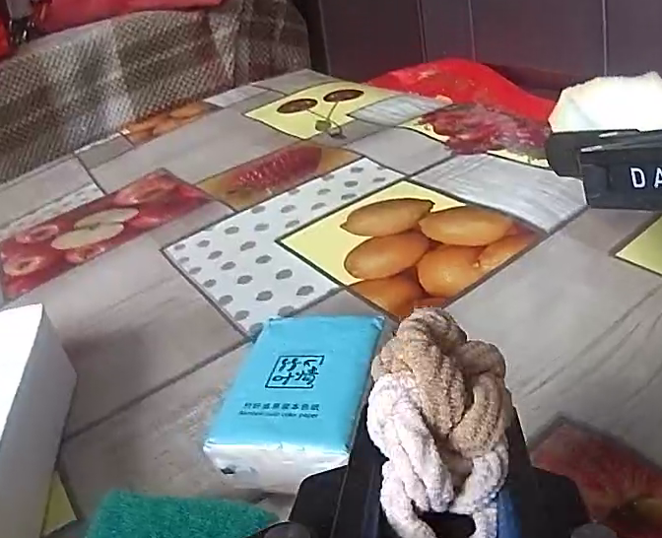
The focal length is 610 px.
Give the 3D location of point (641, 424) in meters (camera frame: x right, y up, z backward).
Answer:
(0.105, -0.054, -0.184)

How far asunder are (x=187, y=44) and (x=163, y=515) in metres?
0.652

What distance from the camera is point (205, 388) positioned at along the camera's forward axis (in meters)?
0.253

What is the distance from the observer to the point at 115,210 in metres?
0.443

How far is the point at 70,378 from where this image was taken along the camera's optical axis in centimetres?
26.3

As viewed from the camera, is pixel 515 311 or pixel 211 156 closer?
pixel 515 311

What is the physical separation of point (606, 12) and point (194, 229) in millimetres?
529

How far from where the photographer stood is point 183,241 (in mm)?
373

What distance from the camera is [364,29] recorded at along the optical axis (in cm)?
83.3

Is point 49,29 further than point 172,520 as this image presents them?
Yes

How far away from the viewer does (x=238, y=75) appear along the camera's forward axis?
737 millimetres

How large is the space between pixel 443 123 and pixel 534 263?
209 millimetres

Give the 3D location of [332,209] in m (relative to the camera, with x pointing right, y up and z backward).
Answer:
(0.001, 0.037, -0.374)

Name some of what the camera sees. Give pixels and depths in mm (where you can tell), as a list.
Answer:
- blue tissue pack (295, 397): 195 mm
- fruit-print tablecloth (639, 328): 227 mm
- beige-and-white braided rope knot (442, 397)
- open white box (19, 427): 197 mm
- green scouring sponge (166, 535): 153 mm

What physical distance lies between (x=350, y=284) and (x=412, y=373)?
0.213m

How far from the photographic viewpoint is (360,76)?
0.859m

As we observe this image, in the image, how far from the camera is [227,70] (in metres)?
0.727

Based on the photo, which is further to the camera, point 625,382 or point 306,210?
point 306,210
